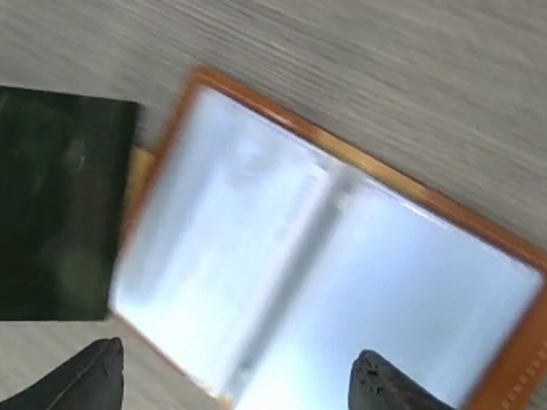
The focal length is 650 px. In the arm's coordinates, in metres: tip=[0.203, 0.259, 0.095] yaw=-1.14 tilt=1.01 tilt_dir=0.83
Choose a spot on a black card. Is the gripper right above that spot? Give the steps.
Black card: at (38, 158)
Going straight down, the gripper lands at: (342, 341)
Offset right in the picture ~ -0.066 m
Offset up in the picture ~ 0.053 m
Picture right, in the arm's axes = (cos(yaw), sin(yaw)) = (cos(-1.14), sin(-1.14)) = (0.418, -0.909)
Picture up, in the arm's axes = (-sin(yaw), cos(yaw)) = (0.909, 0.418)
Move = offset right * picture right + offset up * picture up = -0.066 * (0.418, -0.909) + 0.053 * (0.909, 0.418) = (0.021, 0.082) m
New position = tip + move = (0.203, 0.259) + (0.021, 0.082) = (0.224, 0.341) m
Length of the move = sqrt(0.021**2 + 0.082**2) = 0.085 m
Lined up (within 0.02 m)? 0.085 >= 0.02, so no
